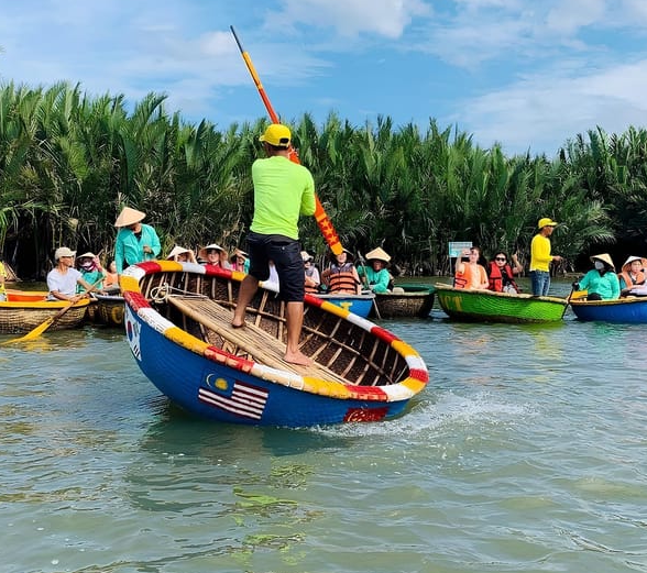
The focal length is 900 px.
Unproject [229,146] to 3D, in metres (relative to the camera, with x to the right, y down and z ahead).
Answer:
(-2.32, -3.44, 22.16)

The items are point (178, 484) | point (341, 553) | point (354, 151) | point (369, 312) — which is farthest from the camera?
point (354, 151)

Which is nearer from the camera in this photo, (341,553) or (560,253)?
(341,553)

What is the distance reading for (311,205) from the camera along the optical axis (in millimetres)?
6675

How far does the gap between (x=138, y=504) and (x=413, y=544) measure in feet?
4.86

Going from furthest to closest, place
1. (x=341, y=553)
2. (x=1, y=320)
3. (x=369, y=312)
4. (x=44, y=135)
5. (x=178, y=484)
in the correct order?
1. (x=44, y=135)
2. (x=369, y=312)
3. (x=1, y=320)
4. (x=178, y=484)
5. (x=341, y=553)

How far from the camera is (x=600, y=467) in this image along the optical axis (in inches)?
220

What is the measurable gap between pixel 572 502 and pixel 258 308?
12.9 ft

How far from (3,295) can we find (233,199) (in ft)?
35.5

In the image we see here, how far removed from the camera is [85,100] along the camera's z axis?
22315mm

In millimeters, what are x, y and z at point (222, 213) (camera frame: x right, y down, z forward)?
(-2511, -1811, 22443)

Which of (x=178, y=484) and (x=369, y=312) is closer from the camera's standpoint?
(x=178, y=484)

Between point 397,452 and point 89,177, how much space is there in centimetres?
1593

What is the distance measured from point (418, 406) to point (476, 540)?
10.1 ft

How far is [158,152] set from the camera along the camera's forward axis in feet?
68.0

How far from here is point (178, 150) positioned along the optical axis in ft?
70.0

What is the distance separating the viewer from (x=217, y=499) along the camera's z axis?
16.0 ft

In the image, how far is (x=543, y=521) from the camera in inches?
183

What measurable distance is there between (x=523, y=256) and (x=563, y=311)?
13591 mm

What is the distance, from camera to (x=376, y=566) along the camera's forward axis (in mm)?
4041

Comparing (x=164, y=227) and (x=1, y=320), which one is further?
(x=164, y=227)

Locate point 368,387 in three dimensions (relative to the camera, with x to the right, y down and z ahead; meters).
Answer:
(0.30, 0.69, 6.20)

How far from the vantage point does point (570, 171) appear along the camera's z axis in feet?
99.5
